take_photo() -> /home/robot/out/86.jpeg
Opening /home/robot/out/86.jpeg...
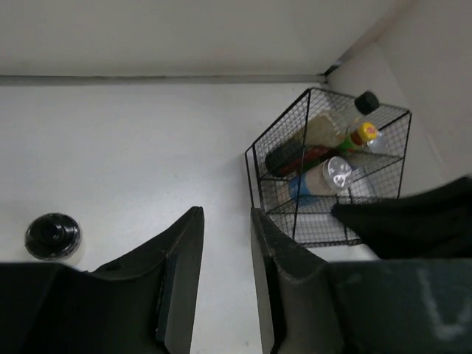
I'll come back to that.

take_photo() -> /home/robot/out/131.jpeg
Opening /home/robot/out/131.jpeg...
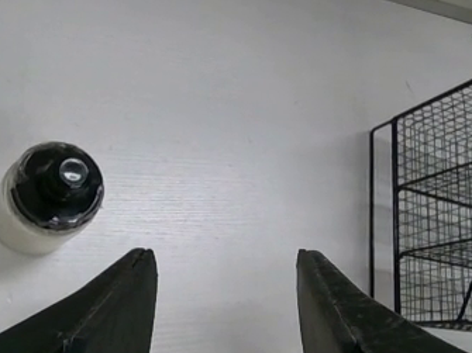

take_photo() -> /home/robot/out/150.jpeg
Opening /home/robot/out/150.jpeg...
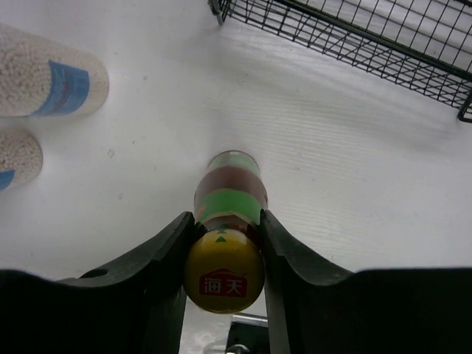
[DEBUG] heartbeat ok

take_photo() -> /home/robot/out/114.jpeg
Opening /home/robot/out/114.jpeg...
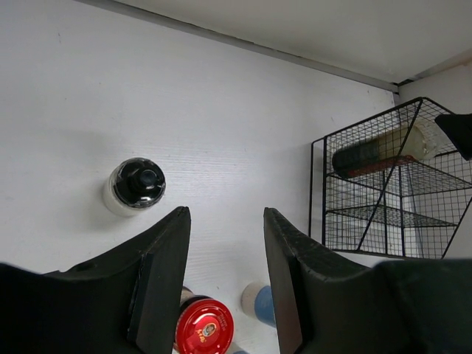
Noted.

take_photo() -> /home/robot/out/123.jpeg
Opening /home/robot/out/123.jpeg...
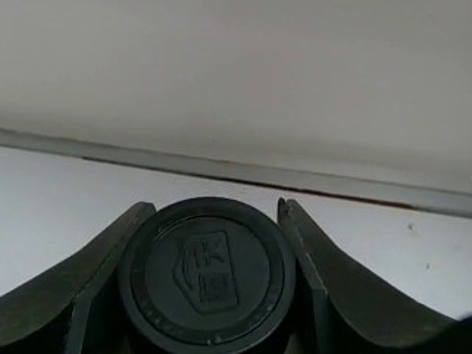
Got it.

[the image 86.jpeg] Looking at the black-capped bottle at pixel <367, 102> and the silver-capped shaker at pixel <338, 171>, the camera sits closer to the black-capped bottle.
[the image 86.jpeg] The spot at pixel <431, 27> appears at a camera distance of 67.7 centimeters.
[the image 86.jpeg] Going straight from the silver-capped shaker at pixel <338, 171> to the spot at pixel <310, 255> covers 42.4 centimeters.
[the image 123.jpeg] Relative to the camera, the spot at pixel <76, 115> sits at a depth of 62.9 centimeters.
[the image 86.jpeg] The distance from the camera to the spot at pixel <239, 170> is 62.3 centimeters.
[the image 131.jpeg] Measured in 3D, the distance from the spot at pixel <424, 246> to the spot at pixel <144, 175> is 34.1 centimeters.
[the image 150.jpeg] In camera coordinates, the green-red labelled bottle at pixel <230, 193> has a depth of 15.4 centimeters.
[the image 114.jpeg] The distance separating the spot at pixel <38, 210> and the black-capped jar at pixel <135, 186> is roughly 15.5 centimeters.
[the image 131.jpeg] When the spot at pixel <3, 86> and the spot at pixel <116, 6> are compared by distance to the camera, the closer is the spot at pixel <3, 86>.
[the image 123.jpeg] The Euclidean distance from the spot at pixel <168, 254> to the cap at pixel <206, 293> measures 1.1 centimeters.
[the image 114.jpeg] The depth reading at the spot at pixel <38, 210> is 36.0 centimeters.
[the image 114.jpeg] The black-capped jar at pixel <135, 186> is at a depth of 30.6 centimeters.
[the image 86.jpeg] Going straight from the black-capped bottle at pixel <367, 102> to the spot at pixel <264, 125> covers 31.4 centimeters.
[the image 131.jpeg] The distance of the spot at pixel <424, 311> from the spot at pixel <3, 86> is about 48.8 centimeters.
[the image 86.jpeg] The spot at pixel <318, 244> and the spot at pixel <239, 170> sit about 23.6 centimeters from each other.
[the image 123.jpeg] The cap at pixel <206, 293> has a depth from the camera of 10.6 centimeters.
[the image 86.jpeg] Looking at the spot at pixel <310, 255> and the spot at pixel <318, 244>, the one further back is the spot at pixel <318, 244>.
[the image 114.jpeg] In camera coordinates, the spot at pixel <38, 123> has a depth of 37.6 centimeters.
